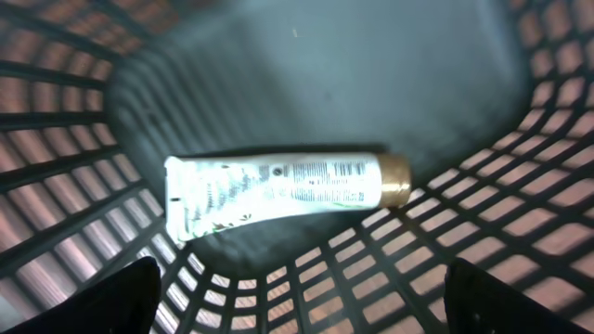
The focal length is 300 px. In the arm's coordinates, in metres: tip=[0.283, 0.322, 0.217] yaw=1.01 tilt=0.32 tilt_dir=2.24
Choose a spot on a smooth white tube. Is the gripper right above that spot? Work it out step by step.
Smooth white tube: at (279, 189)
Where the gripper would land: (276, 178)
Error right in the image ≈ 0.003 m
Error up in the image ≈ -0.009 m
Image right, in the arm's axes = (cos(yaw), sin(yaw)) = (cos(1.01), sin(1.01)) = (0.532, 0.847)
Image up, in the arm's axes = (-sin(yaw), cos(yaw)) = (-0.847, 0.532)
Move = error right × image right + error up × image up = 0.003 × (0.532, 0.847) + (-0.009) × (-0.847, 0.532) = (0.009, -0.002) m
Goal = tip + move = (0.283, 0.322) + (0.009, -0.002) = (0.292, 0.320) m
Distance to move = √(0.009² + (-0.002)²) = 0.009 m
Lined up (within 0.02 m)? 0.009 < 0.02, so yes
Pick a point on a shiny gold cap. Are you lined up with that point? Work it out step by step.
Shiny gold cap: at (394, 179)
Where the gripper would land: (276, 178)
Error right in the image ≈ 0.098 m
Error up in the image ≈ 0.001 m
Image right, in the arm's axes = (cos(yaw), sin(yaw)) = (cos(1.01), sin(1.01)) = (0.532, 0.847)
Image up, in the arm's axes = (-sin(yaw), cos(yaw)) = (-0.847, 0.532)
Move = error right × image right + error up × image up = 0.098 × (0.532, 0.847) + 0.001 × (-0.847, 0.532) = (0.051, 0.084) m
Goal = tip + move = (0.283, 0.322) + (0.051, 0.084) = (0.334, 0.406) m
Distance to move = √(0.051² + 0.084²) = 0.098 m
Lined up (within 0.02 m)? 0.098 ≥ 0.02, so no
